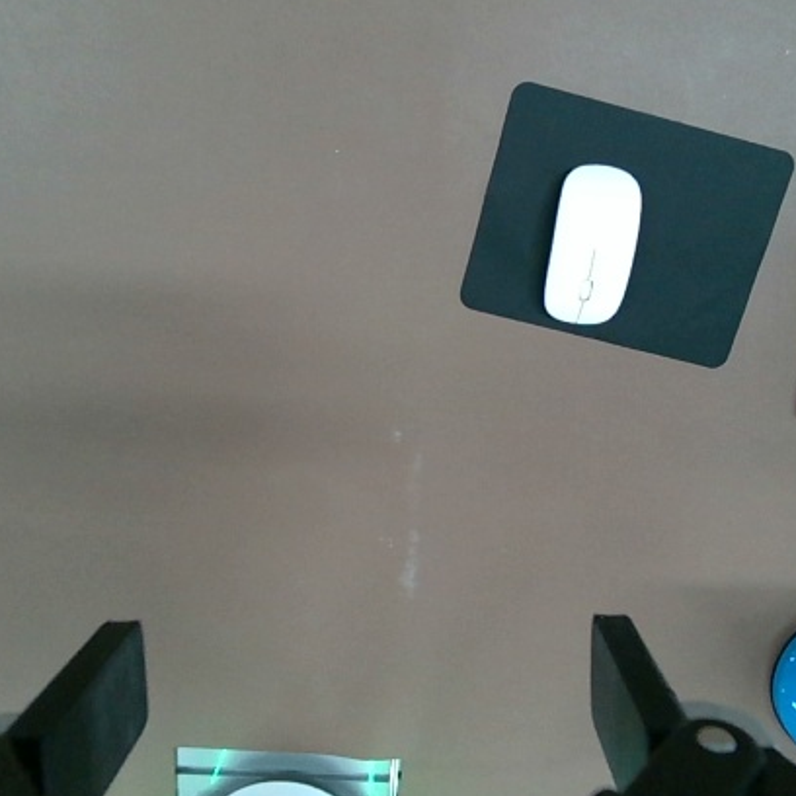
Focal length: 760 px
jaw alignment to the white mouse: 5 inches to the right and 5 inches up
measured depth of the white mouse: 20 inches
